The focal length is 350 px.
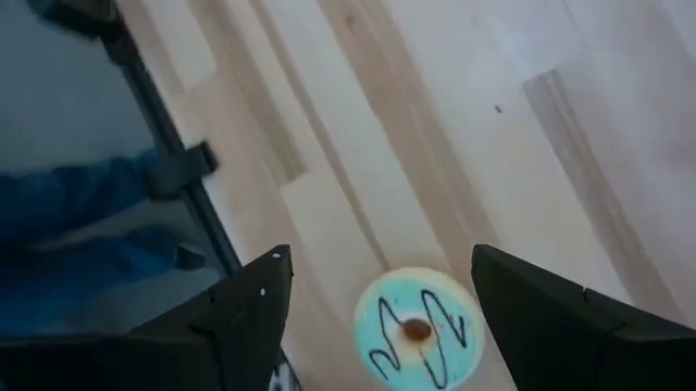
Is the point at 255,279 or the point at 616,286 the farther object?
the point at 616,286

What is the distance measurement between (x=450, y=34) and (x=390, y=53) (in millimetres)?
40

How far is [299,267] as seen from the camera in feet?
0.851

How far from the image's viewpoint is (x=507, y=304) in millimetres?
87

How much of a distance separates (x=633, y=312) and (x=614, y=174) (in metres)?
0.188

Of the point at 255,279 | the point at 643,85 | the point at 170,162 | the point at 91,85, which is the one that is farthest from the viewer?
the point at 91,85

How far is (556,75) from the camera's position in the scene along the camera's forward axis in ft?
0.711

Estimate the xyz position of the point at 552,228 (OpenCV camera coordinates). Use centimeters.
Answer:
(12.9, 1.9, 22.3)

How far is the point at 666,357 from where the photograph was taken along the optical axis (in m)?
0.049

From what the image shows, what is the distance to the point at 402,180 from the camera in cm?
24.0

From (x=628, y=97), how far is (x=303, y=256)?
0.754 feet

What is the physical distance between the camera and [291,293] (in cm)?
26.2

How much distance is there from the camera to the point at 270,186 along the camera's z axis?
0.259 meters

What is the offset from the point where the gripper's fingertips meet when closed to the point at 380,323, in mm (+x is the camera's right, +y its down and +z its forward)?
(9, 60, 112)

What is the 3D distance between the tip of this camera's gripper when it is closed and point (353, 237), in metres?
0.141

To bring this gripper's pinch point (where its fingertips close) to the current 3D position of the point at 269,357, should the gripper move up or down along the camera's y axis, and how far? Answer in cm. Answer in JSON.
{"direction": "down", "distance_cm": 2.0}

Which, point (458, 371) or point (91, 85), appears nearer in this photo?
point (458, 371)

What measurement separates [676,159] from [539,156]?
0.075 m

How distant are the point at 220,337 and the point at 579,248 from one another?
0.758ft

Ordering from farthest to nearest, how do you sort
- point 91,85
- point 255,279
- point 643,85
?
point 91,85, point 643,85, point 255,279

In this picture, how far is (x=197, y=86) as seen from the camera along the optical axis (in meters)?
0.266

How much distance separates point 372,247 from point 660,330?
19.3 cm

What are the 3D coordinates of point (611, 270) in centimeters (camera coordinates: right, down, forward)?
(16.3, 4.5, 21.8)

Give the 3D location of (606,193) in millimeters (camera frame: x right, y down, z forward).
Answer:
(158, -2, 215)

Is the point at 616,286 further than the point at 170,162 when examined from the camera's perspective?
No

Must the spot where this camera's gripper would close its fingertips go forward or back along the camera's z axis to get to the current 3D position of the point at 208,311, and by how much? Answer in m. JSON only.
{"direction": "back", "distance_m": 0.044}

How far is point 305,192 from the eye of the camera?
0.834 ft
